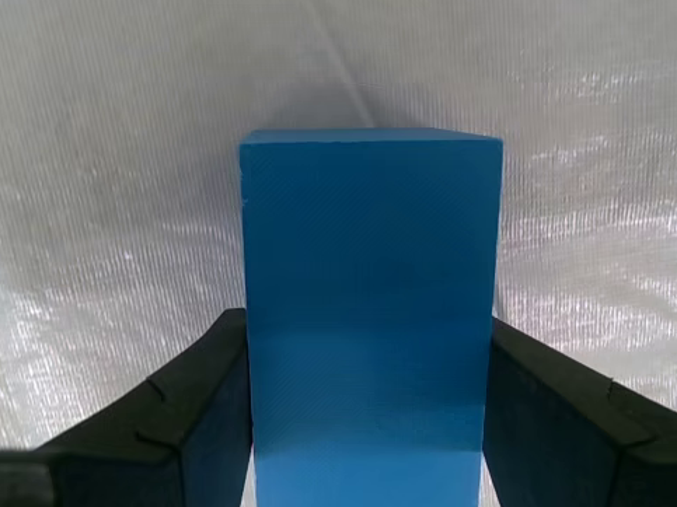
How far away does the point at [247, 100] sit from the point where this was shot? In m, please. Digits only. 0.117
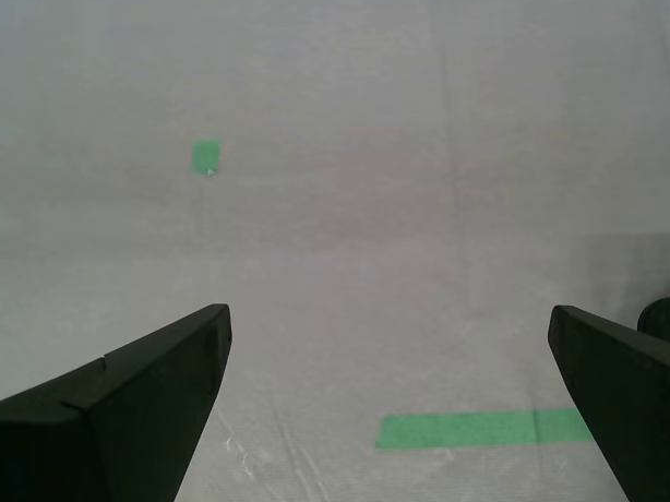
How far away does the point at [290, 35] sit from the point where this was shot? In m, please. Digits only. 0.330
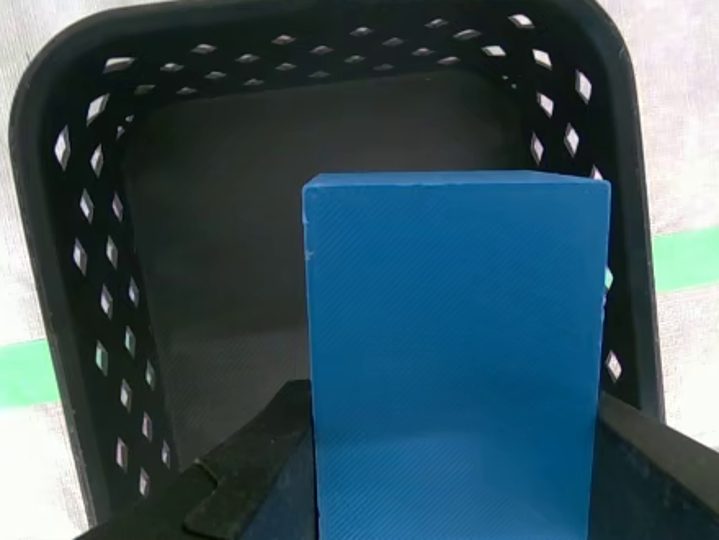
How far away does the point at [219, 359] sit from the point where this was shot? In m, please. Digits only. 0.199
